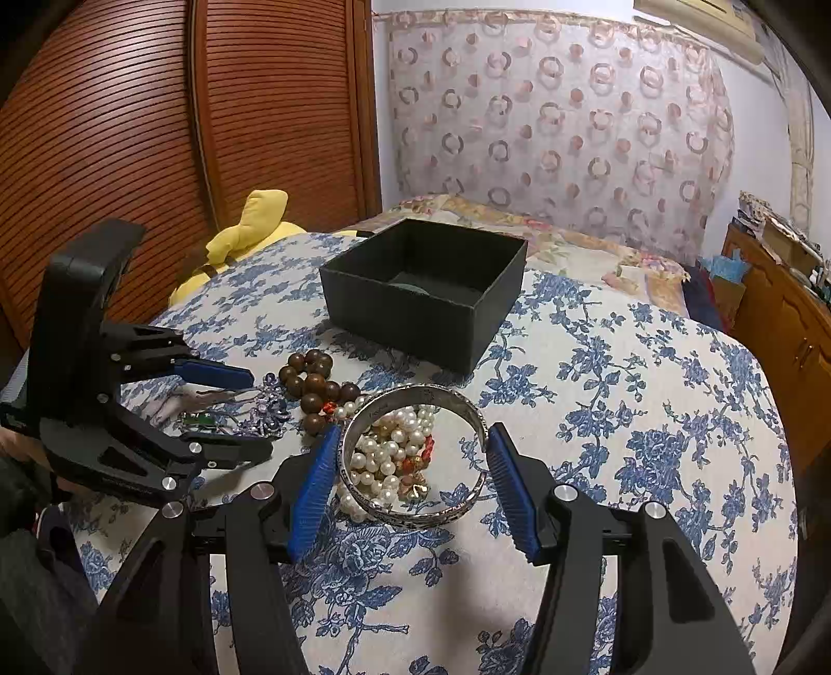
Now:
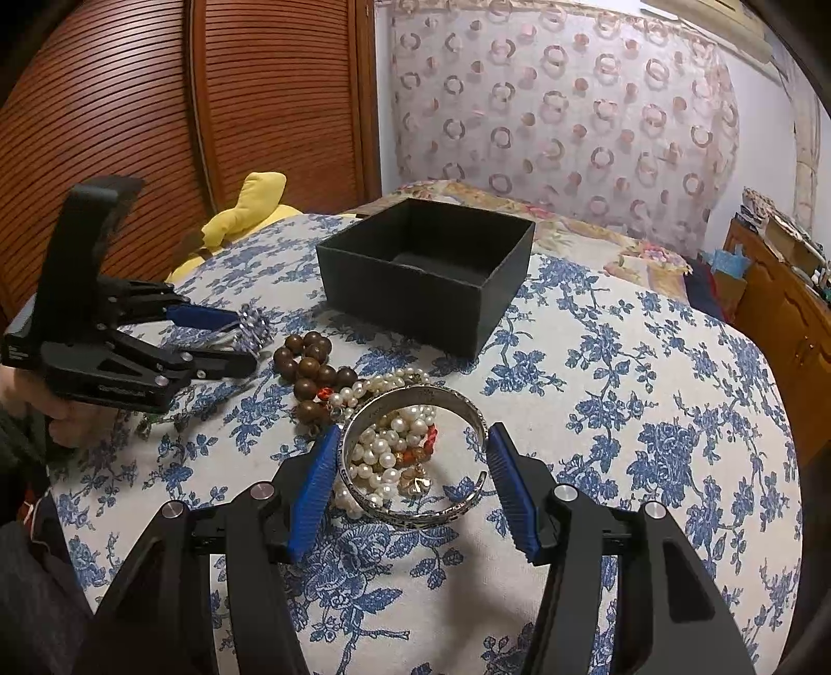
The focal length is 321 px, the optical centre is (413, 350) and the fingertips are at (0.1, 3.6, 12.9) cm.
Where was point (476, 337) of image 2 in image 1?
[470, 354]
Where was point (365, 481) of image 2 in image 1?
[367, 487]
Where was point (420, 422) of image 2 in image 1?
[418, 433]
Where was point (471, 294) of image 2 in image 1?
[465, 313]
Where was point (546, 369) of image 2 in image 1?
[537, 382]
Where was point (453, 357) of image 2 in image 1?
[449, 372]
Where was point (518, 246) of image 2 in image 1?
[511, 265]
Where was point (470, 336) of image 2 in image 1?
[465, 353]
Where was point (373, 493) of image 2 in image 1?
[374, 498]
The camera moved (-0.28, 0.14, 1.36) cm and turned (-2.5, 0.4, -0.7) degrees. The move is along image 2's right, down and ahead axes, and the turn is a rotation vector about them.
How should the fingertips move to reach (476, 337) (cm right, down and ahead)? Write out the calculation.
Match in image 1: (470, 354)
Lens distortion: small
Corrected for the turn = (470, 354) rotated by (2.5, -0.4, 0.7) degrees = (468, 341)
Shift in x = 468 - 476 = -8 px, too small to triangulate
Depth ≈ 18.9 cm
Right of the camera = (x - centre x) × depth / focal length = (476 - 413) × 18.9 / 321 = 3.7 cm
Down from the camera = (y - centre y) × depth / focal length = (337 - 350) × 18.9 / 321 = -0.8 cm
Offset = (right, down, depth) - fingertips = (3.7, -0.8, 18.9) - (0.1, 3.6, 12.9) = (3.6, -4.4, 6.0) cm
Would closing now pinch that exact spot? no
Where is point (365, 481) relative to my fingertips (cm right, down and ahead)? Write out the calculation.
Match in image 1: (367, 487)
Lens distortion: too large to triangulate
Depth ≈ 13.7 cm
Right of the camera ≈ -2.2 cm
Down from the camera ≈ 6.0 cm
Offset = (right, down, depth) - fingertips = (-2.2, 6.0, 13.7) - (0.1, 3.6, 12.9) = (-2.3, 2.4, 0.8) cm
Would closing now pinch that exact spot? no
